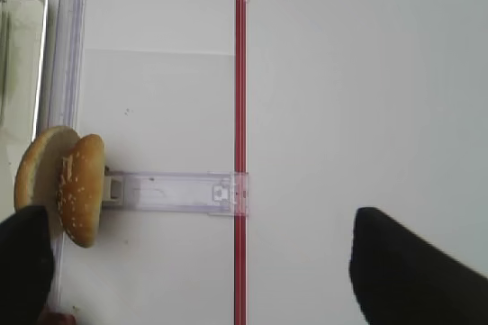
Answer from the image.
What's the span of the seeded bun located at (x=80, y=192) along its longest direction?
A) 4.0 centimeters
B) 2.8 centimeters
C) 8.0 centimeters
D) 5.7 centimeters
C
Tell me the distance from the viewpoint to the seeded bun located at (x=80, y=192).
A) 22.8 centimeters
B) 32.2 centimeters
B
